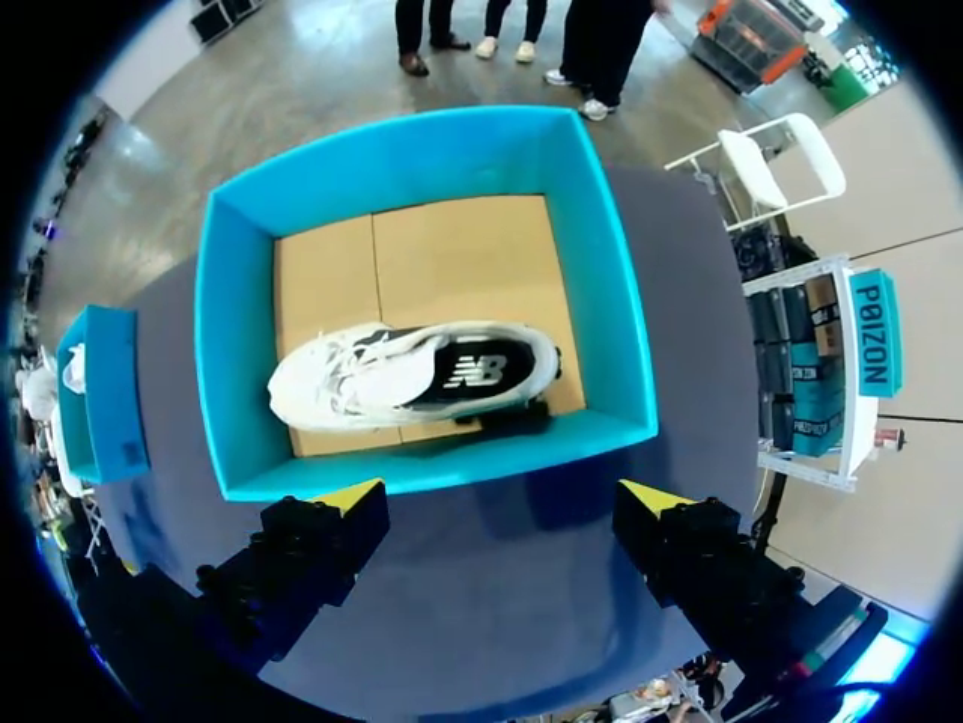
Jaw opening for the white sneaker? The white sneaker measures 7.2 centimeters across.
